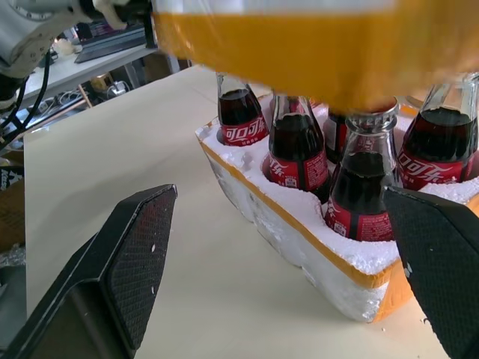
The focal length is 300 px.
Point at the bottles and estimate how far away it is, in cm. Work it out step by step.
Pixel: (295, 149)
Opposite edges: (269, 146), (323, 150)
Size in the image = √((323 - 269)² + (150 - 146)²) = 54 px
Real size ≈ 4.5 cm
Distance from the camera = focal length · real size / size in the image = 300 · 4.5 / 54 = 25.0 cm
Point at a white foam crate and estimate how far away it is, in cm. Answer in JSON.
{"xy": [299, 232], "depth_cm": 22.1}
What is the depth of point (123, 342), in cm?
6.4
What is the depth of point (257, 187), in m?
0.255
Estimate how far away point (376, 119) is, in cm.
15.7
